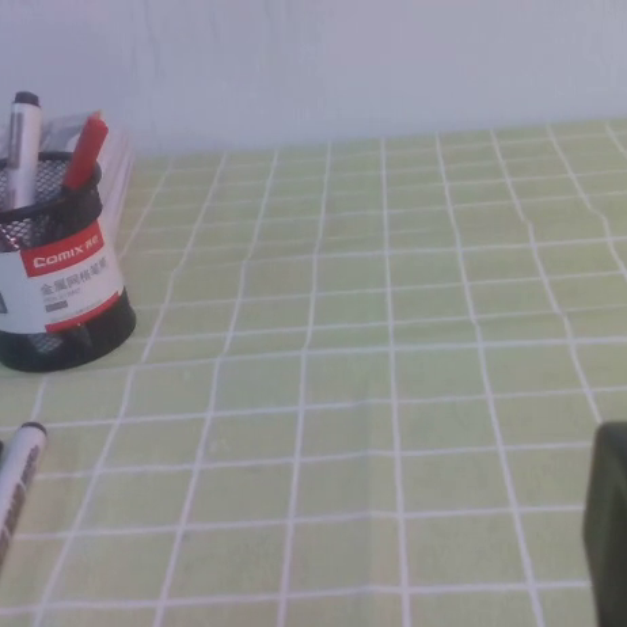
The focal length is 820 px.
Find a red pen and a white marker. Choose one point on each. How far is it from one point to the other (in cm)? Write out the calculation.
Red pen: pixel (84, 148), depth: about 46.3 cm
White marker: pixel (21, 128), depth: about 47.1 cm
Gap in the image plane: about 4.1 cm
Depth gap = 47.1 - 46.3 = 0.8 cm
Total distance = sqrt(gap in the image plane^2 + depth gap^2) = sqrt(4.1^2 + 0.8^2) = 4.2 cm
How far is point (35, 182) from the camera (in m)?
0.485
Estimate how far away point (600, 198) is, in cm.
60.0
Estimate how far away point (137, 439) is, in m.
0.412
